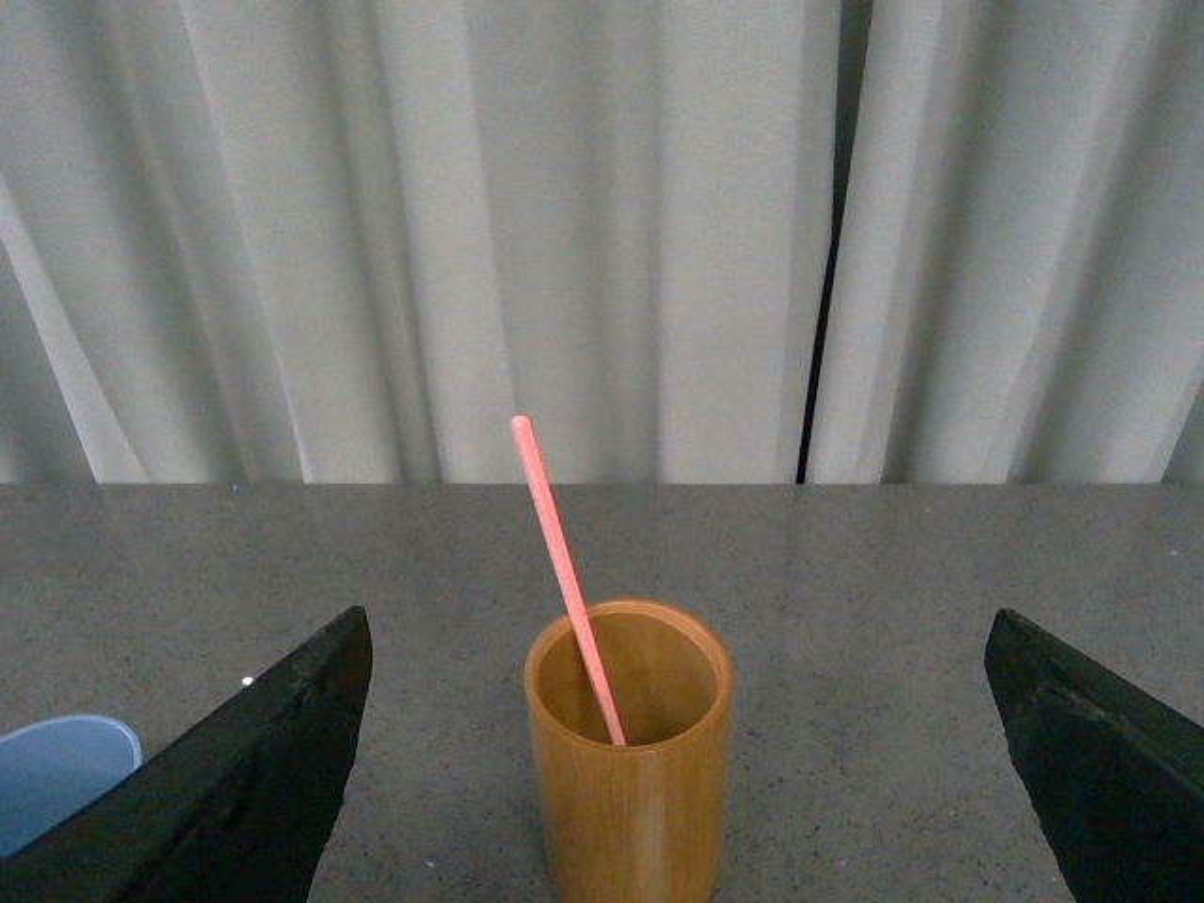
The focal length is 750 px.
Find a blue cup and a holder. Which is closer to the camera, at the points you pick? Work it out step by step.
Blue cup: pixel (55, 777), depth ≈ 30.9 cm
Holder: pixel (627, 770), depth ≈ 26.5 cm
Comparison: 26.5 < 30.9
Closer: holder
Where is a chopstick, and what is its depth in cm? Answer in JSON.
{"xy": [565, 580], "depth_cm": 31.4}
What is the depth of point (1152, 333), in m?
0.590
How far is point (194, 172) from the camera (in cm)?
57.6
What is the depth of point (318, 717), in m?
0.083
